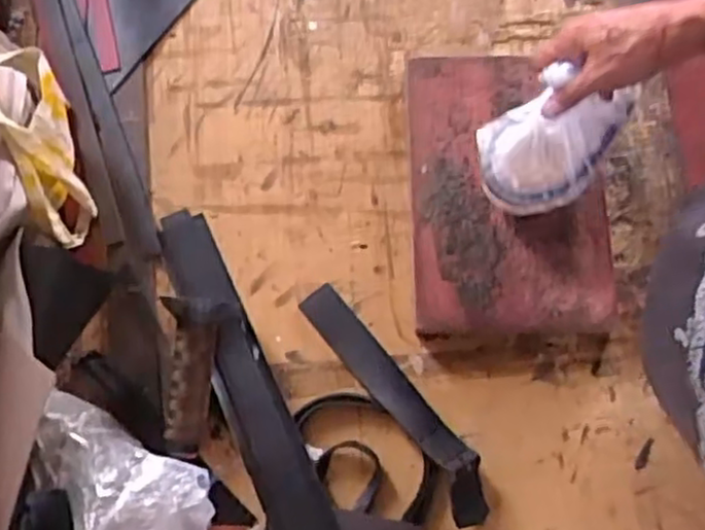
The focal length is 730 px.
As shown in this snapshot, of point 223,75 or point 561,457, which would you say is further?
point 223,75

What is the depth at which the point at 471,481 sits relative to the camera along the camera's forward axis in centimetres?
65.5

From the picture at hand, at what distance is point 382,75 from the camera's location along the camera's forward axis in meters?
0.799

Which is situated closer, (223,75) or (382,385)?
(382,385)

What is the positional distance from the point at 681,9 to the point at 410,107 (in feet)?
0.908

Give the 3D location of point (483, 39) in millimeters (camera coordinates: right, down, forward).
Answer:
(146, -252, 817)

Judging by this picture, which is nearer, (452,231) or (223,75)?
(452,231)

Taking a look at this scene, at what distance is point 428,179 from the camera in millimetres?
732

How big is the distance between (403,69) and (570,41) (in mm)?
235

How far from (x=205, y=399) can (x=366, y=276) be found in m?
0.197

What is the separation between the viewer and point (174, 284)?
730 millimetres

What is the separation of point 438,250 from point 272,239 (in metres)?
0.169

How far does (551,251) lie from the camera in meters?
0.720

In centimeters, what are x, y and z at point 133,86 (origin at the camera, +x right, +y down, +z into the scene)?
(-23.7, -19.2, 78.7)

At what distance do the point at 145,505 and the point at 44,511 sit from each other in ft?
0.274

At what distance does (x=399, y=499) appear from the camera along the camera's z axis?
26.32 inches

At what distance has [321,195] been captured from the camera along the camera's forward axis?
2.491 feet

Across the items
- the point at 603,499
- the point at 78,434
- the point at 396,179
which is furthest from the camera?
the point at 396,179

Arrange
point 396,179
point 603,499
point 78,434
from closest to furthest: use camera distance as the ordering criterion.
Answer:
point 78,434
point 603,499
point 396,179

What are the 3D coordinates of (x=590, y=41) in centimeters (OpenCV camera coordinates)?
(19.2, -18.0, 58.9)

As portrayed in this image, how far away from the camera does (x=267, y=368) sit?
69.5 cm

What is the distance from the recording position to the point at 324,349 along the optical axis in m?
0.711

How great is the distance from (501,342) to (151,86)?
459mm
